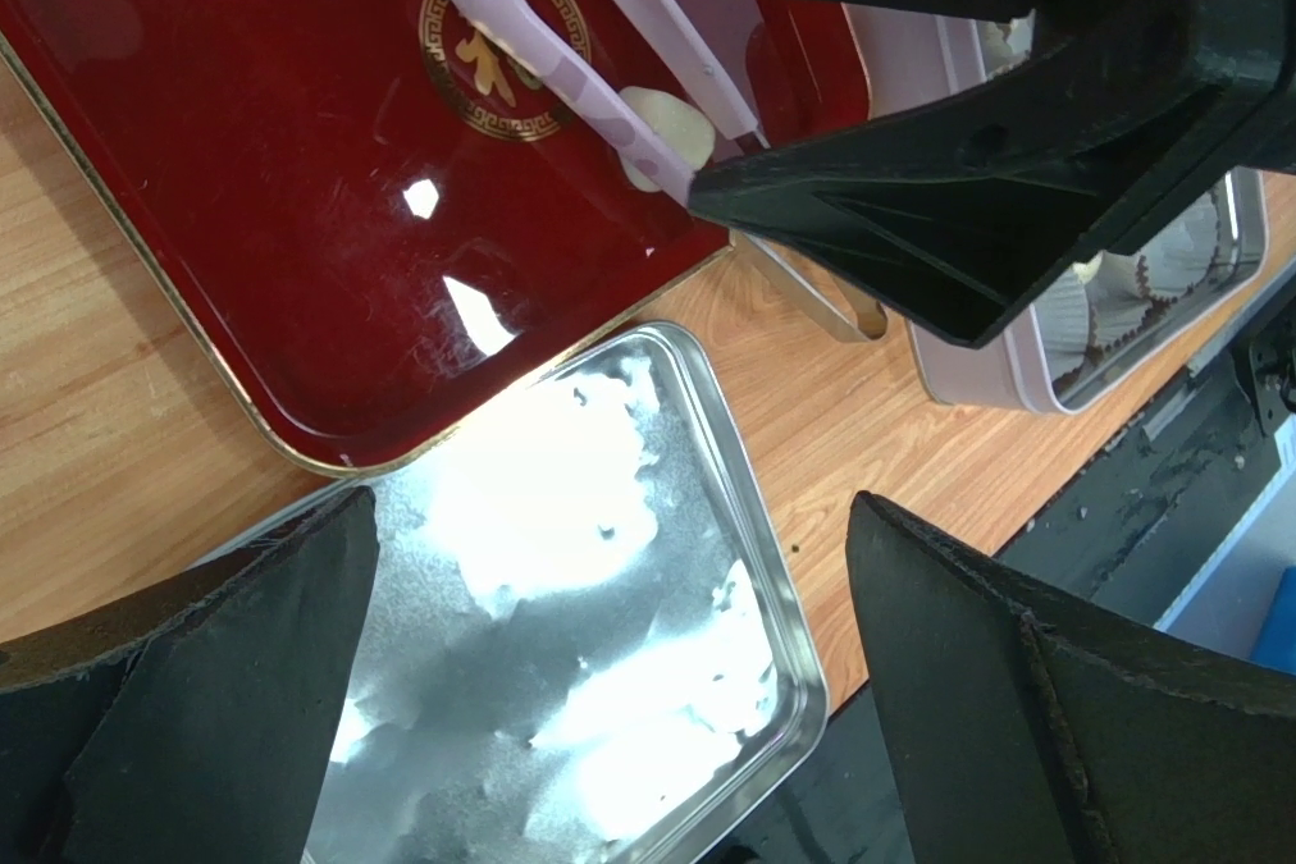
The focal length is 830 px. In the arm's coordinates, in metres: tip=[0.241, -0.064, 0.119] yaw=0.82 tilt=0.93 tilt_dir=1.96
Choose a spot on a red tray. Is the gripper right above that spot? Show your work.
Red tray: at (396, 232)
Where the gripper would land: (430, 454)
Gap right in the picture ≈ -0.010 m
Gap up in the picture ≈ 0.065 m
Picture right, in the arm's axes = (cos(yaw), sin(yaw)) = (cos(0.82), sin(0.82)) = (0.682, 0.731)
Picture up, in the arm's axes = (-sin(yaw), cos(yaw)) = (-0.731, 0.682)
Move = gap right * picture right + gap up * picture up = -0.010 * (0.682, 0.731) + 0.065 * (-0.731, 0.682) = (-0.054, 0.037) m
Target = tip + move = (0.241, -0.064) + (-0.054, 0.037) = (0.187, -0.027) m
Distance to move = sqrt((-0.054)^2 + 0.037^2) = 0.065 m
Lined up (within 0.02 m)? 0.065 >= 0.02, so no
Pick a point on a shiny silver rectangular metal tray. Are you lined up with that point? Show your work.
Shiny silver rectangular metal tray: at (584, 708)
Where the gripper would land: (430, 454)
Gap right in the picture ≈ 0.054 m
Gap up in the picture ≈ -0.088 m
Picture right, in the arm's axes = (cos(yaw), sin(yaw)) = (cos(0.82), sin(0.82)) = (0.682, 0.731)
Picture up, in the arm's axes = (-sin(yaw), cos(yaw)) = (-0.731, 0.682)
Move = gap right * picture right + gap up * picture up = 0.054 * (0.682, 0.731) + (-0.088) * (-0.731, 0.682) = (0.101, -0.021) m
Target = tip + move = (0.241, -0.064) + (0.101, -0.021) = (0.342, -0.085) m
Distance to move = sqrt(0.101^2 + (-0.021)^2) = 0.103 m
Lined up (within 0.02 m)? 0.103 >= 0.02, so no
